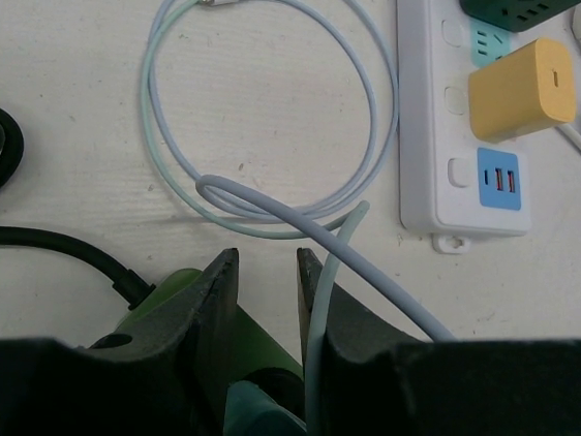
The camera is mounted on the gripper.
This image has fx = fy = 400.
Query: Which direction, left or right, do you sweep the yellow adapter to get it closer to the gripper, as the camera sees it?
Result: left
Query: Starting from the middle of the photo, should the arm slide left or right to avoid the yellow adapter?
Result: left
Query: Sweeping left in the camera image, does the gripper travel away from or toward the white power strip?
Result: away from
